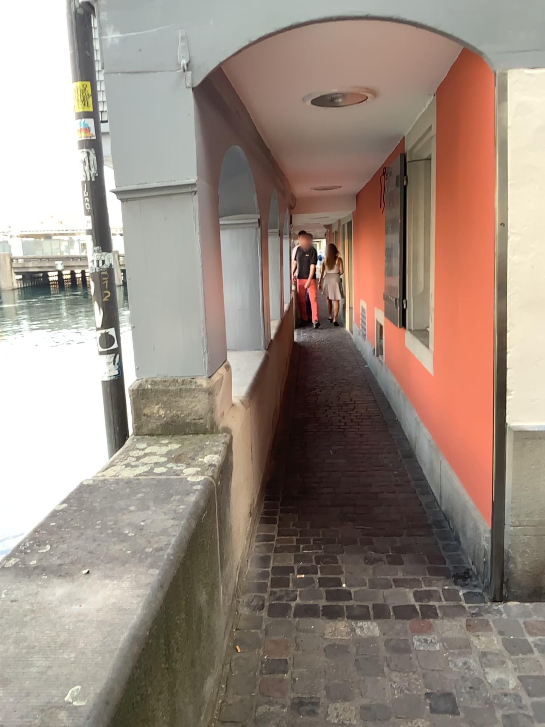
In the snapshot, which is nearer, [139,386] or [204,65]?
[204,65]

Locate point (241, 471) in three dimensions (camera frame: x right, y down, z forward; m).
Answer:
(-0.15, 0.50, 2.76)

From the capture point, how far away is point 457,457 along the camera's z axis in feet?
9.51

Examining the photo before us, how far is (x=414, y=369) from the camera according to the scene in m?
4.21

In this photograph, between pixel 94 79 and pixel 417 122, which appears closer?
pixel 94 79

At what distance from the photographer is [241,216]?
161 inches

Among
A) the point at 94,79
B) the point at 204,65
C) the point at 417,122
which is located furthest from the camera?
the point at 417,122

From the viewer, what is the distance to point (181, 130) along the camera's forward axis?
2.25 metres

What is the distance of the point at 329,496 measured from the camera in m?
3.46

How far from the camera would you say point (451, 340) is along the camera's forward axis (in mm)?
2949

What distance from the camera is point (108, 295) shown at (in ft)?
8.15

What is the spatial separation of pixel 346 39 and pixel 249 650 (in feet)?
7.53

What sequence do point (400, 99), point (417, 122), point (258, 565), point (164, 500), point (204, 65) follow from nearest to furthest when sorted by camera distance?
point (164, 500) < point (204, 65) < point (258, 565) < point (400, 99) < point (417, 122)

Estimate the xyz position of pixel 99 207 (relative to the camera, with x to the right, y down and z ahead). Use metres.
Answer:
(-0.70, -0.62, 2.43)

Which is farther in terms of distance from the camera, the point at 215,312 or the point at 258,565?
the point at 258,565

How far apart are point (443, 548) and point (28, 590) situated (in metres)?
2.02

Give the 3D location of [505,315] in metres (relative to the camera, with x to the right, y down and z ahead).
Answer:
(0.85, -0.17, 2.24)

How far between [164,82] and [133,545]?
164 centimetres

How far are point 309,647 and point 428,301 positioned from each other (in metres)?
2.36

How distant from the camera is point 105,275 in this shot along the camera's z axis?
8.10 ft

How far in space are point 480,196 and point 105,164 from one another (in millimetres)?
1476

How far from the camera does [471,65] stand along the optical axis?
2391mm

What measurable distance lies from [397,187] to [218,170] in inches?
68.7
